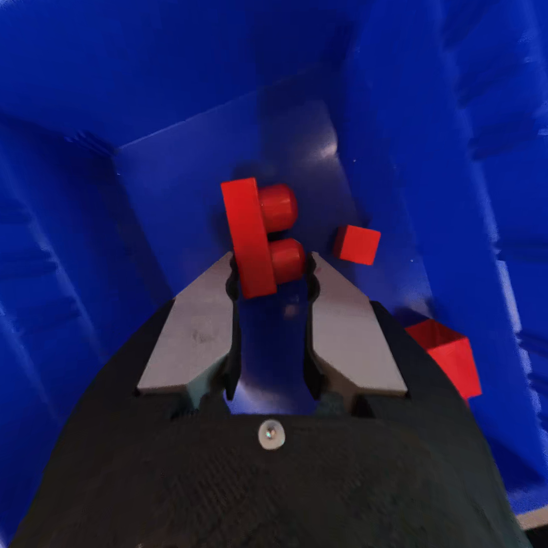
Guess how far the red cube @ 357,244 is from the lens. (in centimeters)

13.5 centimeters

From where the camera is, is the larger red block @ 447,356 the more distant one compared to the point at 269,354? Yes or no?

no

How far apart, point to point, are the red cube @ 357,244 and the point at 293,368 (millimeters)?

99 millimeters

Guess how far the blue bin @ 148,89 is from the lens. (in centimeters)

11.5 centimeters

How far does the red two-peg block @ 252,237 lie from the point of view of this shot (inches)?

4.8 inches

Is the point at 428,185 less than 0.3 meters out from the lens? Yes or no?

yes

